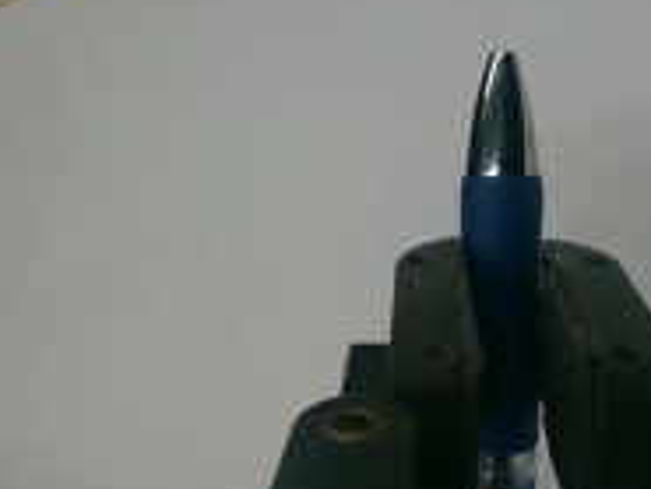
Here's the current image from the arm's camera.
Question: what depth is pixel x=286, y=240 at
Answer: Approximately 24.6cm.

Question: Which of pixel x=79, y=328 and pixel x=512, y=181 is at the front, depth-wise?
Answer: The closer one is pixel x=512, y=181.

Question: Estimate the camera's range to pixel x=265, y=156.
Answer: 26.6cm from the camera.

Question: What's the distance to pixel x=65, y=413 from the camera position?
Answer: Maybe 29.4cm.

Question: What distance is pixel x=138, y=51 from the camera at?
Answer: About 34.1cm from the camera.

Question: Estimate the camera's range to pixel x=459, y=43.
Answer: About 22.3cm from the camera.

